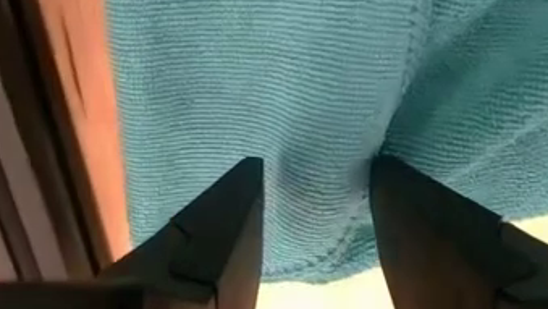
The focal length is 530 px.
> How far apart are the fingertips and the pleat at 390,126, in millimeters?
approx 19 mm
